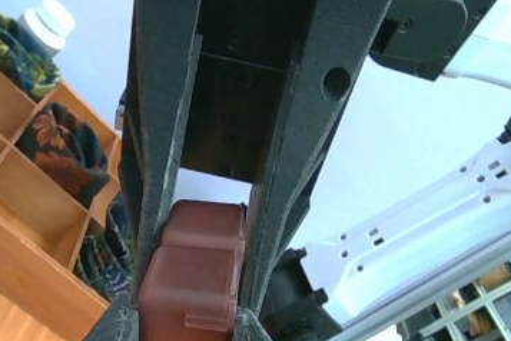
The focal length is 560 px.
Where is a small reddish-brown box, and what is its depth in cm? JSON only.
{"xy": [188, 295], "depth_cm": 12.7}
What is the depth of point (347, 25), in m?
0.15
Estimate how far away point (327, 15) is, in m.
0.15
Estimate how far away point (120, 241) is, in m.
0.43
